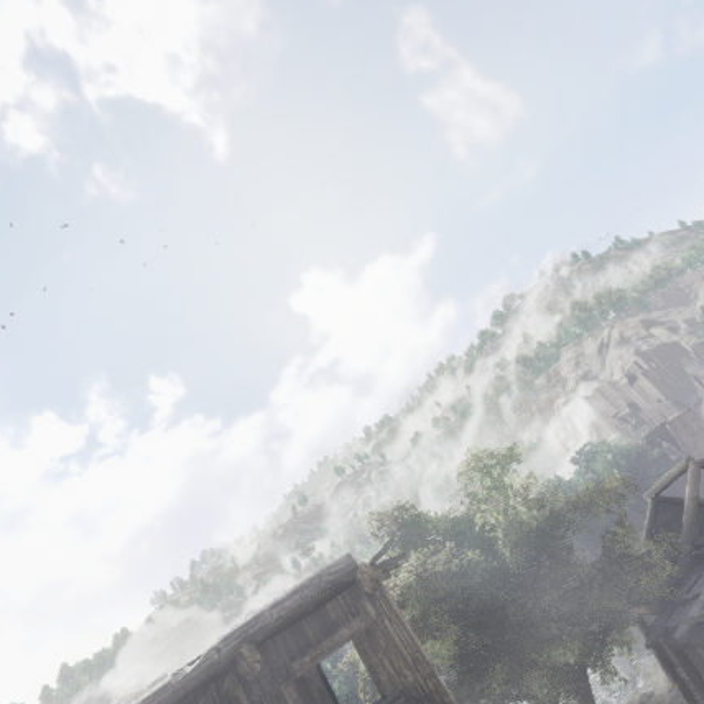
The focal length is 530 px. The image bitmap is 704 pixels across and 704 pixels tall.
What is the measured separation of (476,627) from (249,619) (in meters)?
13.2

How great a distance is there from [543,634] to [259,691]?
14783 millimetres

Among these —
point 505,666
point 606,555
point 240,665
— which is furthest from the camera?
point 606,555

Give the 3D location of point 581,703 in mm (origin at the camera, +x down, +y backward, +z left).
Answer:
(12794, -21953, -8405)

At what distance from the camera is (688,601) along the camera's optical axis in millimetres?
19896

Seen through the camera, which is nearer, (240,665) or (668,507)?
(240,665)

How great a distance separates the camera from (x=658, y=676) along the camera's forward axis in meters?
30.1

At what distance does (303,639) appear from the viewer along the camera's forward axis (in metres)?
9.26

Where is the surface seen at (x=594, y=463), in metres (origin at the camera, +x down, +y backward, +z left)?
(13.30, -70.22, -30.15)

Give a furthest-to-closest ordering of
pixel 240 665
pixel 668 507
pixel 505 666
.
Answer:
1. pixel 668 507
2. pixel 505 666
3. pixel 240 665

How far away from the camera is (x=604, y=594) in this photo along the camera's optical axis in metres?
21.3

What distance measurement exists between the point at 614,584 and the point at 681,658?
9.13ft

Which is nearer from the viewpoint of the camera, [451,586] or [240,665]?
[240,665]

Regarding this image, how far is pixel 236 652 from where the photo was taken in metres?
9.05

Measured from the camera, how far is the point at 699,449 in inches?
2680

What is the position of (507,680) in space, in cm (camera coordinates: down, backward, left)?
(1141, -2071, -540)

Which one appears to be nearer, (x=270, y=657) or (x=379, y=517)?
(x=270, y=657)

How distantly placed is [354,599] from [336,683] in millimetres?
51661

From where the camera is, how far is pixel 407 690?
9.06m

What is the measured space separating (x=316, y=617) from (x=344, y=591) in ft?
2.00

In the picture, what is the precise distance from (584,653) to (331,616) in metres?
16.0

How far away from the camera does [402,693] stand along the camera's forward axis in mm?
8969

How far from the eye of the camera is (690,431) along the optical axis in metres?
68.9
